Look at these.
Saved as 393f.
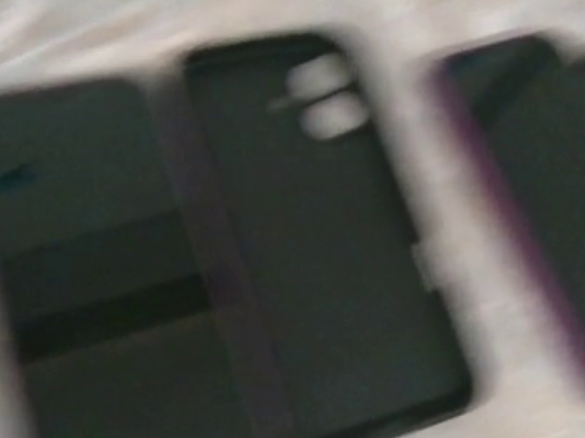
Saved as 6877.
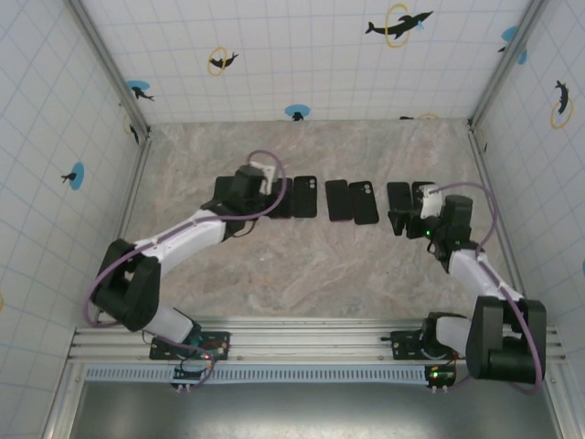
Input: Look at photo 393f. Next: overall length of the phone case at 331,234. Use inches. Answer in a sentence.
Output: My estimate is 6 in.
